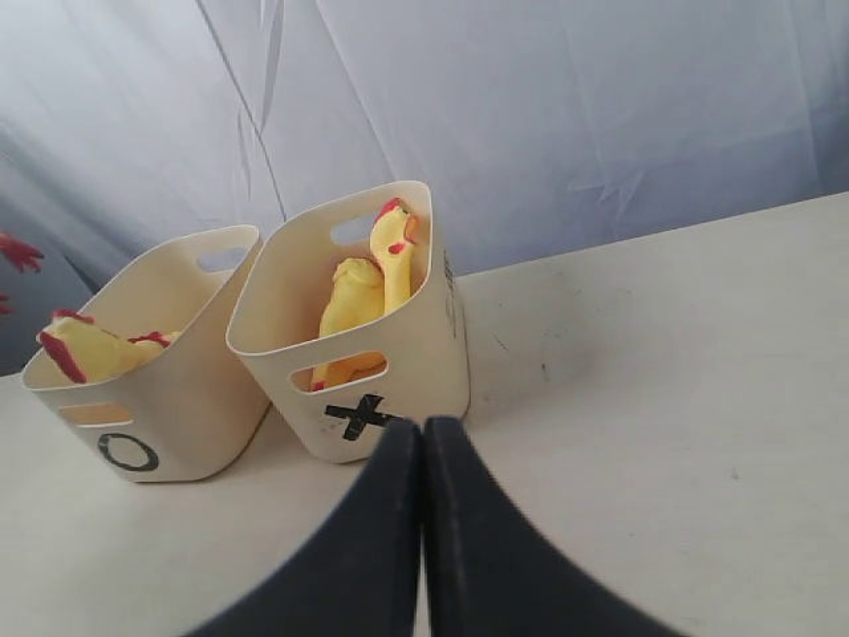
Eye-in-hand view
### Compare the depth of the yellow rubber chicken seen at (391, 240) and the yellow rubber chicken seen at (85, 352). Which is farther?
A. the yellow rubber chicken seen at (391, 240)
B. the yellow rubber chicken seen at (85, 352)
A.

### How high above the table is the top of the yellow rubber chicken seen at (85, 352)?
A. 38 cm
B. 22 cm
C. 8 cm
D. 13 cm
B.

